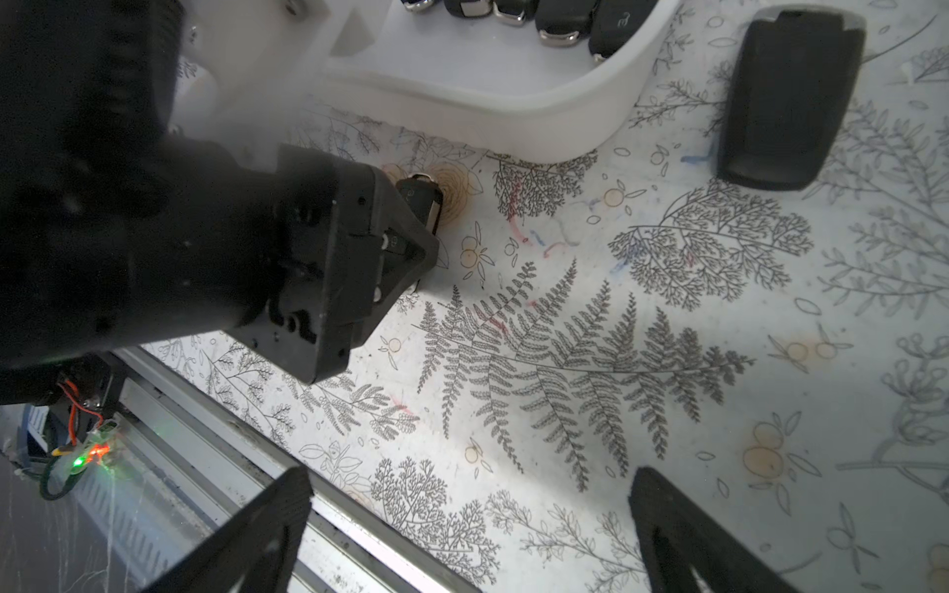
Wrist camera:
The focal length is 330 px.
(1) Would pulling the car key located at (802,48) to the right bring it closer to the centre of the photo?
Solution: no
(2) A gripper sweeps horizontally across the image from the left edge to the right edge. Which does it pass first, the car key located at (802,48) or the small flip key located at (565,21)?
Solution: the small flip key
